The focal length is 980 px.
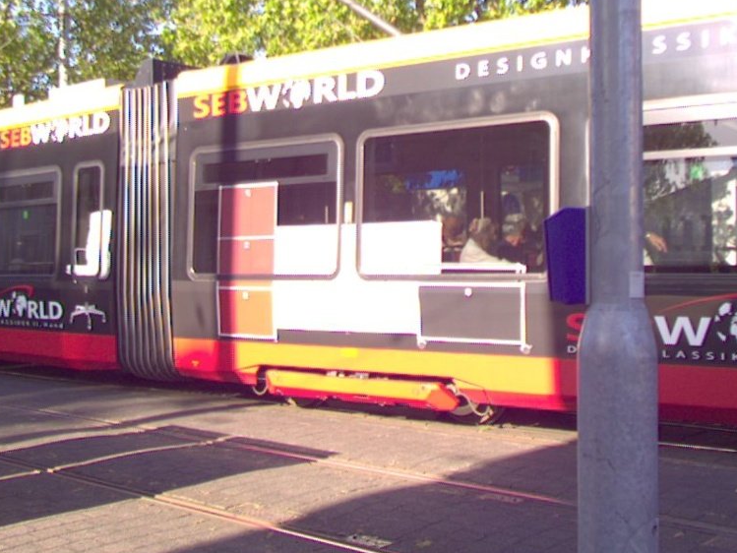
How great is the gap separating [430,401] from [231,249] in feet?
8.49

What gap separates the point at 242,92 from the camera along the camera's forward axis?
9.20m

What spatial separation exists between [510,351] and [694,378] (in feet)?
4.68

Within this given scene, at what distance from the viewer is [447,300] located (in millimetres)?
7950

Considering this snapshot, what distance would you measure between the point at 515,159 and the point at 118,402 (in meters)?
4.71

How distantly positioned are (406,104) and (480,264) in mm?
1496

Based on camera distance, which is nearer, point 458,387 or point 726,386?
point 726,386

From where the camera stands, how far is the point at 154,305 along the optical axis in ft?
32.9

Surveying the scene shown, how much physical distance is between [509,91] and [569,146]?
2.37 m

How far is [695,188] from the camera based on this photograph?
9.20m

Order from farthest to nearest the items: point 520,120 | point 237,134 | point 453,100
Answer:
point 237,134
point 453,100
point 520,120

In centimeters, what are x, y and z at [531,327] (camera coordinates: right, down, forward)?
(125, 37, 752)

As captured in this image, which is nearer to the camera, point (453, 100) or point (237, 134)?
point (453, 100)

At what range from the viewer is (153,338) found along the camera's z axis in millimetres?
9977

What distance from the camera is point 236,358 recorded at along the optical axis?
9.26 m

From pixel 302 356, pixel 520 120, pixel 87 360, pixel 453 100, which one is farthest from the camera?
pixel 87 360

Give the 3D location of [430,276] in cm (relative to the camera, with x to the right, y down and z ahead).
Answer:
(51, 0, 806)

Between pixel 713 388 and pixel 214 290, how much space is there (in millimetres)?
4652

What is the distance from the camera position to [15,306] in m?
11.6

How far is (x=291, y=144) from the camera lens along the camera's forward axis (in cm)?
889

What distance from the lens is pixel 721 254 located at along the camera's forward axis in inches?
307

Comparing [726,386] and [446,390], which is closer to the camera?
[726,386]

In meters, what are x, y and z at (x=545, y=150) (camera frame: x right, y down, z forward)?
(1.81, -1.26, 10.04)
